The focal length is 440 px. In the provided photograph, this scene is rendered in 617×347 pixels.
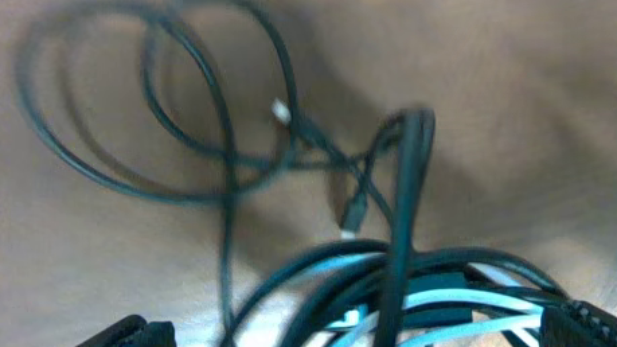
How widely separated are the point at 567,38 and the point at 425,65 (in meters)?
0.105

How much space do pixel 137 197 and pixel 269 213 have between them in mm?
64

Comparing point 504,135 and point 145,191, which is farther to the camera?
point 504,135

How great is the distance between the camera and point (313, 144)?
237 millimetres

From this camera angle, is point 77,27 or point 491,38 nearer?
point 77,27

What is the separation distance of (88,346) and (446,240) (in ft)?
0.649

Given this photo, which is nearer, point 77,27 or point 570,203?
point 77,27

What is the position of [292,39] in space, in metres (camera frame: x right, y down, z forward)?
(-0.008, -0.073, 0.244)

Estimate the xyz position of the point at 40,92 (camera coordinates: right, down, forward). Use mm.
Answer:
(-127, -39, 224)

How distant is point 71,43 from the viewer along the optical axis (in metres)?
0.229

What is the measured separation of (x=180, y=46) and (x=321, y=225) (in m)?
0.118

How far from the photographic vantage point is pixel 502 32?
0.858ft

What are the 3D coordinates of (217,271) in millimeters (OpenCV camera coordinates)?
(-45, 48, 222)

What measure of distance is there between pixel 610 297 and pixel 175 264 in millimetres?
254

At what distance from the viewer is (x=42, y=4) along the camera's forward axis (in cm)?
23.0

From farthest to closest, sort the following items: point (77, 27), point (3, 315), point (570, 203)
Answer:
point (570, 203) > point (77, 27) > point (3, 315)

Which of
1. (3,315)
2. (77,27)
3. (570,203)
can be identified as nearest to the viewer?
(3,315)

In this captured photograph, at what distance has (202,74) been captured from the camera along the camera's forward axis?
235mm

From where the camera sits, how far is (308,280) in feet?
0.745

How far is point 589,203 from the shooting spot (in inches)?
9.97

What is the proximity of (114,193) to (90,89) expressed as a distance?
5.3 cm

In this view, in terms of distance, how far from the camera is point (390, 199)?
0.238m

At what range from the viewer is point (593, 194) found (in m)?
0.255
